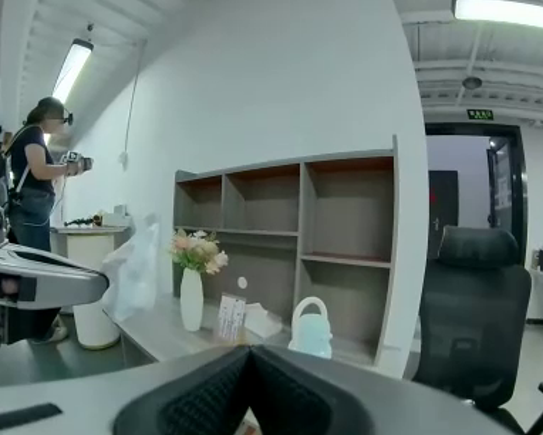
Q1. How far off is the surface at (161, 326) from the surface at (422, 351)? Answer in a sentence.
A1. The surface at (422, 351) and the surface at (161, 326) sit about 96.0 cm from each other.

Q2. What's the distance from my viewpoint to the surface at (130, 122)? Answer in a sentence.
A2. The distance from the camera to the surface at (130, 122) is 158.1 cm.

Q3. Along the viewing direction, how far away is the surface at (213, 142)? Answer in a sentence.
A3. The surface at (213, 142) appears at a camera distance of 99.7 cm.

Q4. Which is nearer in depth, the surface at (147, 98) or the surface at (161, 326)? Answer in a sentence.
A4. Of the surface at (147, 98) and the surface at (161, 326), the shallower in depth is the surface at (161, 326).

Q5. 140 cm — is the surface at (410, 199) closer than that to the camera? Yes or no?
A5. Yes

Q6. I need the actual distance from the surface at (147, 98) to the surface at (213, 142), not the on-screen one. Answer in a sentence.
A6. Taking depth into account, the surface at (147, 98) and the surface at (213, 142) are 102.2 cm apart.

